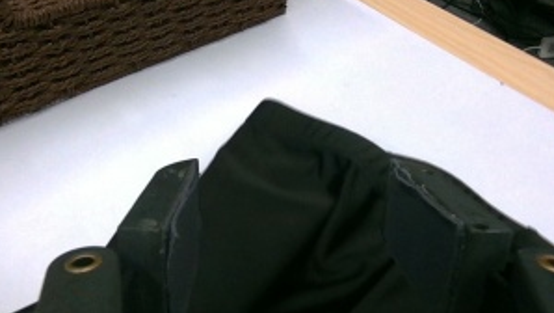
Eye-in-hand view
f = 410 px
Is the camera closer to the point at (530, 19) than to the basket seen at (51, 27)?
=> Nope.
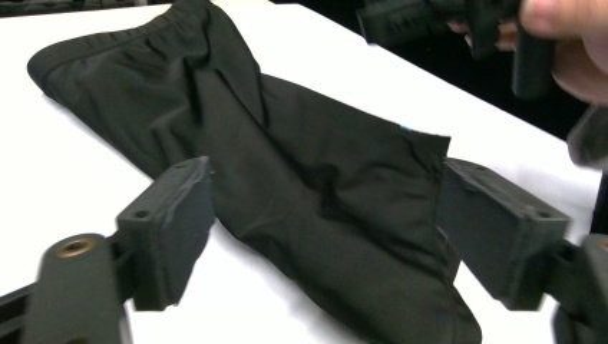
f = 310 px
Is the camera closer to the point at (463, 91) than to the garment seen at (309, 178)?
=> Nope.
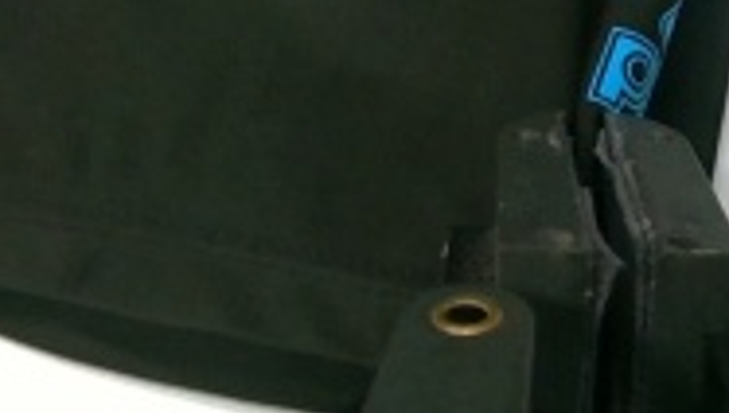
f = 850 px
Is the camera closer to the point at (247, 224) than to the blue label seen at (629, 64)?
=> Nope.
